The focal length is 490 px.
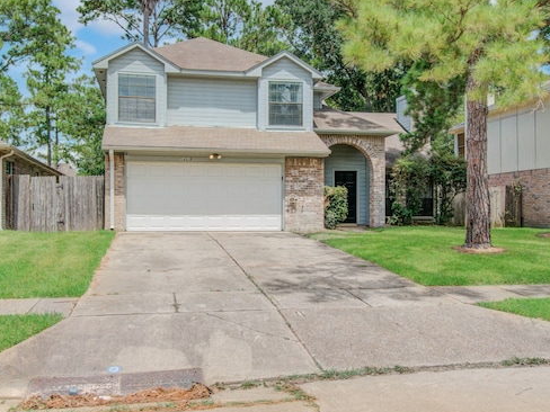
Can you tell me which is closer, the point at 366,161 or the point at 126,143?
the point at 126,143

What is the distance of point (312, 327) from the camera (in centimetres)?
548

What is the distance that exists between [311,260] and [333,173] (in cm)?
961

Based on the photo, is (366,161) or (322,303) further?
(366,161)

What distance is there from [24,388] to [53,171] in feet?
67.9

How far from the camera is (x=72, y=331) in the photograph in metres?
5.14

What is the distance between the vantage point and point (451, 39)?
8.43 m

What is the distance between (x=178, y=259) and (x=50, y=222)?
6950 millimetres

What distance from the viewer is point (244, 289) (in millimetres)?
7172

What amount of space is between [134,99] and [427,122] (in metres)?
11.6

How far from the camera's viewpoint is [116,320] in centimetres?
558

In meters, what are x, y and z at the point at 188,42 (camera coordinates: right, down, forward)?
(-3.44, -6.53, 19.26)

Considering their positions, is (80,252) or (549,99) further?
(549,99)

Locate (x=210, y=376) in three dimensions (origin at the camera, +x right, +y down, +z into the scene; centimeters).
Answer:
(-56, 149, 423)

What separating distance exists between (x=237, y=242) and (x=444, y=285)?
6.19 m

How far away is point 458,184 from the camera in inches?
766

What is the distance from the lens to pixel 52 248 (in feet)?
33.9

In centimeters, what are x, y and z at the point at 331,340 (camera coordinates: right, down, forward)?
(59, 140, 508)

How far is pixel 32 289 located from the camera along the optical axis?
6794 millimetres

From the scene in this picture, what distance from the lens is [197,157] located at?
15209 millimetres

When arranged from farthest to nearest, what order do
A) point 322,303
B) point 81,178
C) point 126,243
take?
point 81,178 > point 126,243 > point 322,303

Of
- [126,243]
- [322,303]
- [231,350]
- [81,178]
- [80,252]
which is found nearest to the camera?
[231,350]

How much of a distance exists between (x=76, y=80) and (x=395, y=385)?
1371 inches
